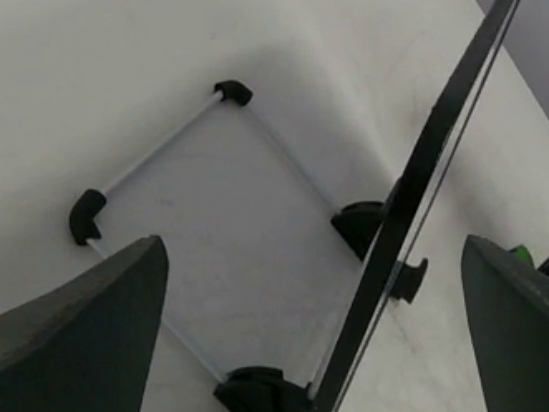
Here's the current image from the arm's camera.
does point (543, 57) sit further than 140 cm away from the lens
Return JSON.
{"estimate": false}
Ranking point (223, 153) and point (526, 344) by distance from the camera, which comes out farther? Return JSON.
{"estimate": "point (223, 153)"}
Depth-wise, which is further back, point (423, 158) or point (140, 117)? Return JSON.
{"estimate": "point (140, 117)"}
ok so point (252, 9) and point (229, 211), which one is further away from the camera in this shot
Return JSON.
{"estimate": "point (252, 9)"}
